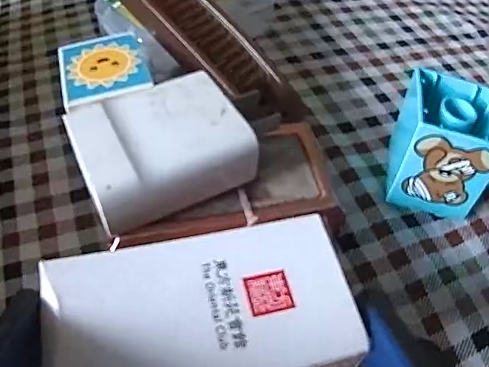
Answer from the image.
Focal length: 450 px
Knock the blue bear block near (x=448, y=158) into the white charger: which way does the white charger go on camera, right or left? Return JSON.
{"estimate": "left"}
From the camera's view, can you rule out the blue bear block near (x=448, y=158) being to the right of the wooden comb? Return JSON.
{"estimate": "no"}
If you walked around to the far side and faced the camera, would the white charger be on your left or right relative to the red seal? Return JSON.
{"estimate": "right"}
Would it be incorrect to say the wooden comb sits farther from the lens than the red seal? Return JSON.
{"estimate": "no"}
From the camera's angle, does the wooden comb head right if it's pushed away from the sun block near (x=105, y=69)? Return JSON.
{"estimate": "yes"}
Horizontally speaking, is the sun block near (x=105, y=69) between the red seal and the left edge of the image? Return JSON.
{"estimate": "yes"}
